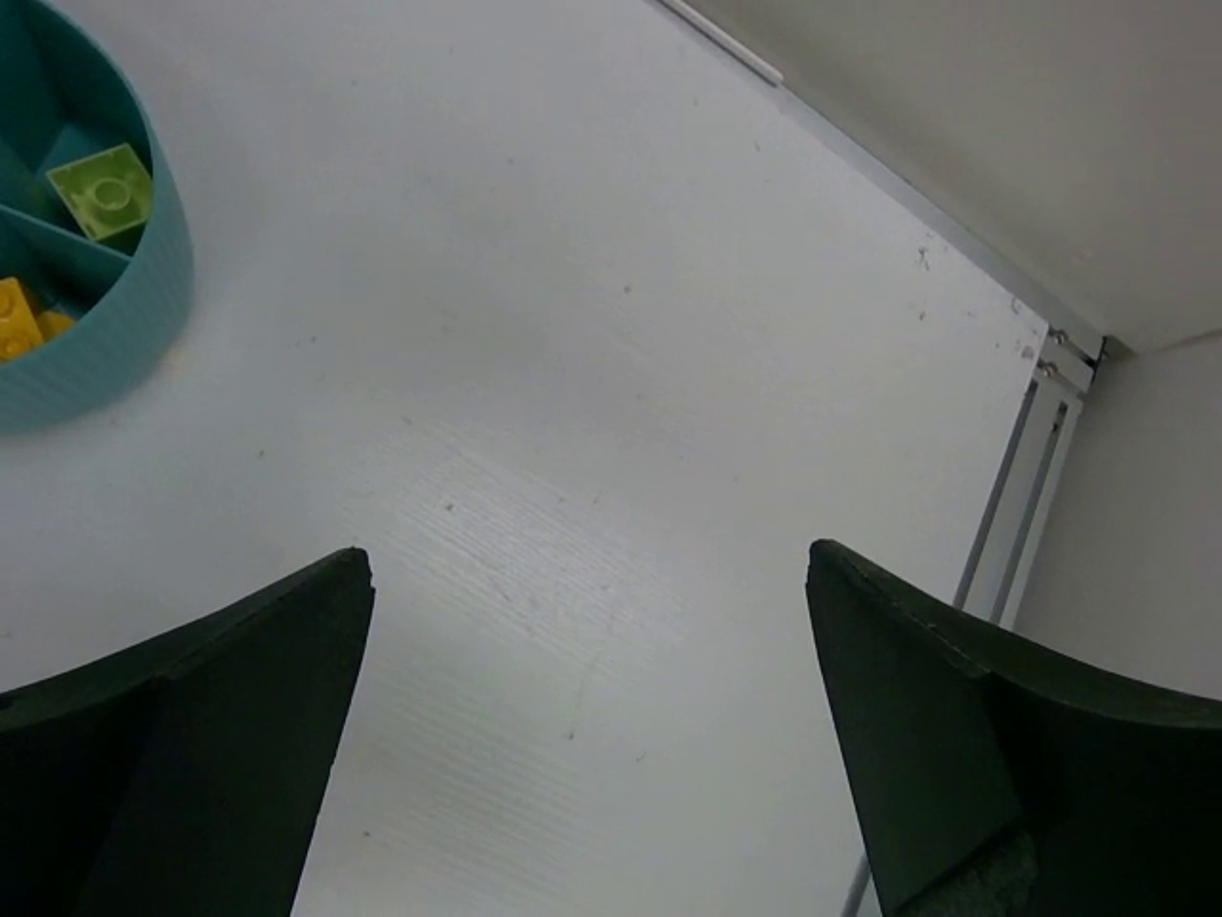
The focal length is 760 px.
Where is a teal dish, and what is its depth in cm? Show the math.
Location: (69, 106)
Edge pixels: (96, 46), (96, 405)
Apparent size = 405 − 46 = 359 px
True size ≈ 12.9 cm
Distance from the camera = focal length × true size / apparent size = 760 × 12.9 / 359 = 27.3 cm
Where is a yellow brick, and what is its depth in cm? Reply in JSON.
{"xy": [20, 325], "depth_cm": 24.7}
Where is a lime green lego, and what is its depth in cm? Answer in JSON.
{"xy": [104, 190], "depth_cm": 29.0}
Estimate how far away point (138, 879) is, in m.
0.076
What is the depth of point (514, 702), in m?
0.356
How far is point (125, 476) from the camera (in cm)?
31.9
